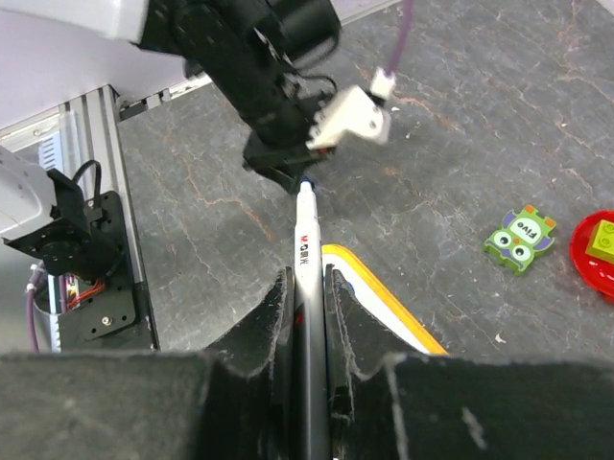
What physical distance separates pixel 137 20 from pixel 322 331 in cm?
25.7

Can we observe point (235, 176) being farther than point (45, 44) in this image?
No

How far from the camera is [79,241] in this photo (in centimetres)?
44.8

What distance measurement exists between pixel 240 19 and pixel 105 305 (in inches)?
14.69

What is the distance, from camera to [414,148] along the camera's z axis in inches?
20.51

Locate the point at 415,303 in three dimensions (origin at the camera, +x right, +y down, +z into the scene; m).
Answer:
(0.118, 0.079, 0.445)

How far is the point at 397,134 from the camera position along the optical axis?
53.4 centimetres

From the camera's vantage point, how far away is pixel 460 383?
3.2 cm

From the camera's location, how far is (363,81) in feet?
1.91

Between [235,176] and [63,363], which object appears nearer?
[63,363]

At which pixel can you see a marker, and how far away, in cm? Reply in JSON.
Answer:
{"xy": [305, 225], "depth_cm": 15.9}

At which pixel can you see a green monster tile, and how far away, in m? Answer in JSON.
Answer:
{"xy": [519, 238], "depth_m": 0.431}

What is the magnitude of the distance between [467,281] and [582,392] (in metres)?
0.44

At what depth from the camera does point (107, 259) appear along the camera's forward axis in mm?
507

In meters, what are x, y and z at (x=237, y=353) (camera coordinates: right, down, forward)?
(-0.013, 0.022, 0.076)

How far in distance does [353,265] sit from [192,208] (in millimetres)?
345

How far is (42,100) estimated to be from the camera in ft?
2.19

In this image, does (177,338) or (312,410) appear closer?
(312,410)

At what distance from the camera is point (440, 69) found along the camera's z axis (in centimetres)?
56.2
